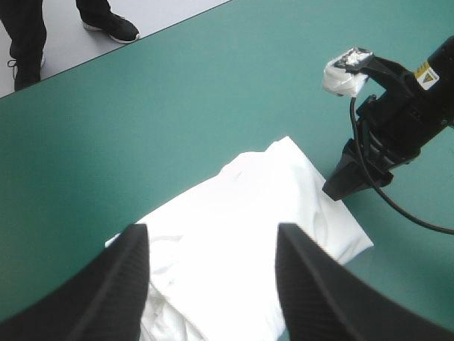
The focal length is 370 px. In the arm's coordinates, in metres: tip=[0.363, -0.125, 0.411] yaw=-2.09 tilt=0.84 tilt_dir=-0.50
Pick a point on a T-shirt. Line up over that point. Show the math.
T-shirt: pixel (259, 237)
Going straight down, the gripper lands at: (224, 316)
Error right in the picture ~ 0.045 m
Error up in the picture ~ 0.086 m
Picture right, in the arm's axes = (cos(yaw), sin(yaw)) = (cos(-2.09), sin(-2.09)) = (-0.496, -0.868)
Picture up, in the arm's axes = (-sin(yaw), cos(yaw)) = (0.868, -0.496)
Move = error right * picture right + error up * picture up = 0.045 * (-0.496, -0.868) + 0.086 * (0.868, -0.496) = (0.052, -0.082) m
Target = tip + move = (0.363, -0.125) + (0.052, -0.082) = (0.415, -0.207) m
Length of the move = sqrt(0.052**2 + (-0.082)**2) = 0.097 m
Lined up before moving (within 0.02 m)? 0.097 >= 0.02, so no
